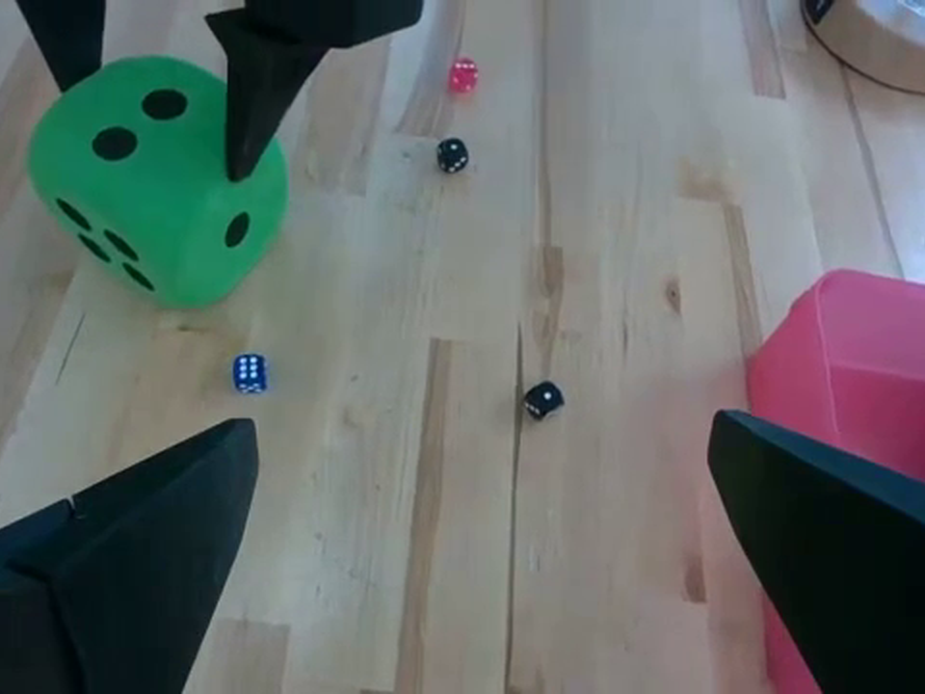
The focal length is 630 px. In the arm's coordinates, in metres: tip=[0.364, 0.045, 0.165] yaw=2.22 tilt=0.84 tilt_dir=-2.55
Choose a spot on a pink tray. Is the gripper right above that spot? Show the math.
Pink tray: pixel (898, 367)
Where the gripper would land: (440, 580)
Error right in the image ≈ 0.239 m
Error up in the image ≈ 0.105 m
Image right, in the arm's axes = (cos(yaw), sin(yaw)) = (cos(2.22), sin(2.22)) = (-0.605, 0.797)
Image up, in the arm's axes = (-sin(yaw), cos(yaw)) = (-0.797, -0.605)
Move = error right × image right + error up × image up = 0.239 × (-0.605, 0.797) + 0.105 × (-0.797, -0.605) = (-0.228, 0.127) m
Goal = tip + move = (0.364, 0.045) + (-0.228, 0.127) = (0.136, 0.172) m
Length of the move = √((-0.228)² + 0.127²) = 0.261 m
Lined up (within 0.02 m)? 0.261 ≥ 0.02, so no
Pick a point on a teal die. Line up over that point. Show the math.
Teal die: pixel (176, 224)
Where the gripper would land: (440, 580)
Error right in the image ≈ -0.108 m
Error up in the image ≈ 0.121 m
Image right, in the arm's axes = (cos(yaw), sin(yaw)) = (cos(2.22), sin(2.22)) = (-0.605, 0.797)
Image up, in the arm's axes = (-sin(yaw), cos(yaw)) = (-0.797, -0.605)
Move = error right × image right + error up × image up = -0.108 × (-0.605, 0.797) + 0.121 × (-0.797, -0.605) = (-0.031, -0.159) m
Goal = tip + move = (0.364, 0.045) + (-0.031, -0.159) = (0.333, -0.114) m
Length of the move = √((-0.031)² + (-0.159)²) = 0.162 m
Lined up before moving (within 0.02 m)? 0.162 ≥ 0.02, so no
